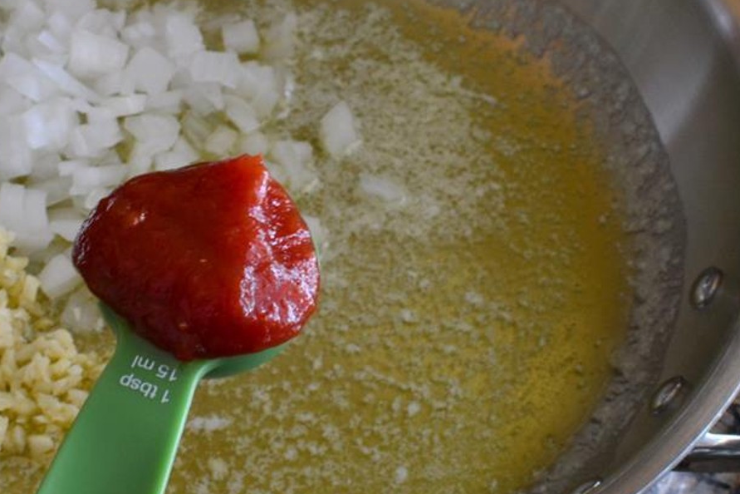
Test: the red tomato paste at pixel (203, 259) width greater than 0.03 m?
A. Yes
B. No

A. Yes

